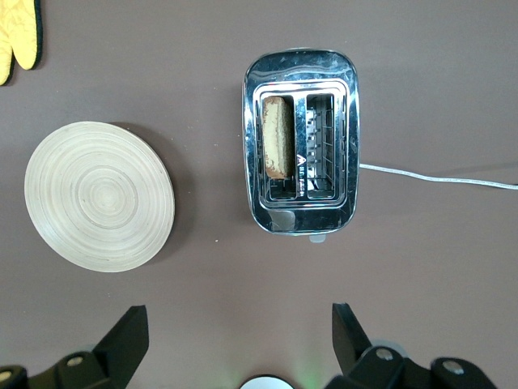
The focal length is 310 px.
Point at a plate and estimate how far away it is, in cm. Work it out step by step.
Location: (99, 196)
Opposite edges: (29, 161), (169, 231)
Span in the image = sqrt((169 - 29)**2 + (231 - 161)**2) = 157 px
Actual span ~ 30.1 cm
Distance = focal length * actual span / span in the image = 310 * 30.1 / 157 = 59.4 cm
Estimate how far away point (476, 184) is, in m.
0.58
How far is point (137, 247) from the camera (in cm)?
63.6
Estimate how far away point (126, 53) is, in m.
0.58
